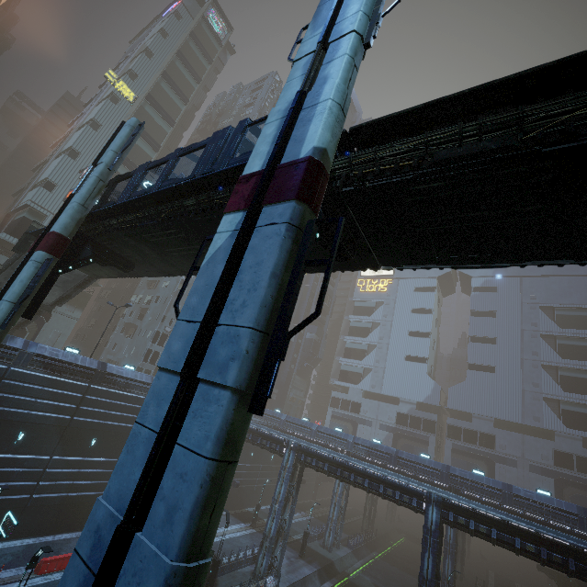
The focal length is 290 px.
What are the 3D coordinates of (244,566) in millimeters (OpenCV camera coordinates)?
(-4739, 26565, 28676)

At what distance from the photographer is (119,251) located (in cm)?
1675

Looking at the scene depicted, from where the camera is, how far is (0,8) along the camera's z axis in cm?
6982

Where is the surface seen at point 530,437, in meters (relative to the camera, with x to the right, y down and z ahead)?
(41.50, 25.25, 51.44)

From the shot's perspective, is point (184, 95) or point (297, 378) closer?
point (184, 95)

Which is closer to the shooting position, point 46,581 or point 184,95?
point 46,581

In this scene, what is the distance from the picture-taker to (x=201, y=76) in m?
56.5

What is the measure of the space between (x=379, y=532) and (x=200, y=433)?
213ft

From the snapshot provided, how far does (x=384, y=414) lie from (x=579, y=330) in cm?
3999

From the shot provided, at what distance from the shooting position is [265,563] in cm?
2709

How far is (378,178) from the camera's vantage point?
7.03 metres

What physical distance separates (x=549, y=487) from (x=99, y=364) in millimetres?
67822

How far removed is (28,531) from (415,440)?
59576 mm

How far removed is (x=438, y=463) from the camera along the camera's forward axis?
36005 mm

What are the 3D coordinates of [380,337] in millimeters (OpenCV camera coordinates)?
(21825, 11020, 73483)

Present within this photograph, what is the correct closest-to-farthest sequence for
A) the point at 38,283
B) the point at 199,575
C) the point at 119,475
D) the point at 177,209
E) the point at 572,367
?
the point at 199,575 < the point at 119,475 < the point at 177,209 < the point at 38,283 < the point at 572,367

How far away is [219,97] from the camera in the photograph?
7863 cm

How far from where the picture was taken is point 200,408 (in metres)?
4.34

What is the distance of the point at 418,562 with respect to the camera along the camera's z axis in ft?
153

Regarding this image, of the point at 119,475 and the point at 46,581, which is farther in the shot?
the point at 46,581

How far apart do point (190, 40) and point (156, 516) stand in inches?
2872

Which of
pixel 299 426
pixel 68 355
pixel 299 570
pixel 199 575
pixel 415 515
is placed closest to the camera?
pixel 199 575

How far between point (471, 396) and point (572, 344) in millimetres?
20275
